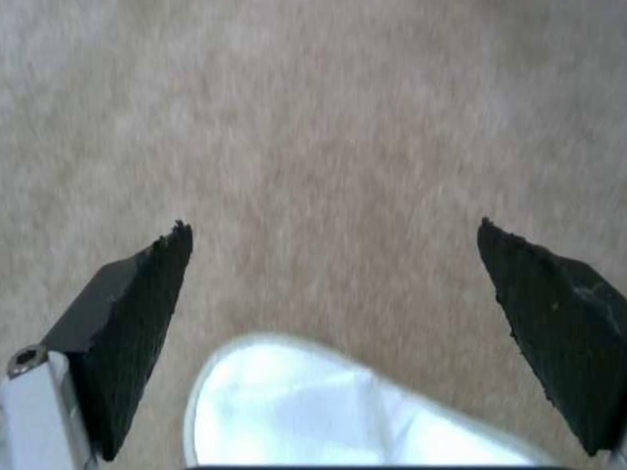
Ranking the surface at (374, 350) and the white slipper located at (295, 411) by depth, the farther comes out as the surface at (374, 350).
